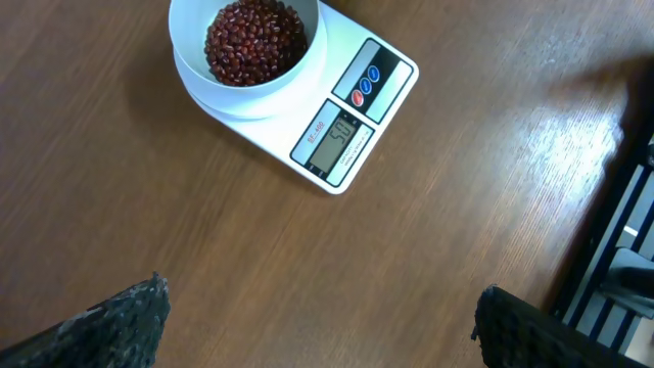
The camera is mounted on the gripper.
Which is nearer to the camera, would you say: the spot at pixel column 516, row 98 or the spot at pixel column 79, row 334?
The spot at pixel column 79, row 334 is the nearer one.
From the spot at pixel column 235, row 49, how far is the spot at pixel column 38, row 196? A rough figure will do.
Just about 25 centimetres.
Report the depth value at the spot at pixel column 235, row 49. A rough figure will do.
29 centimetres, roughly.
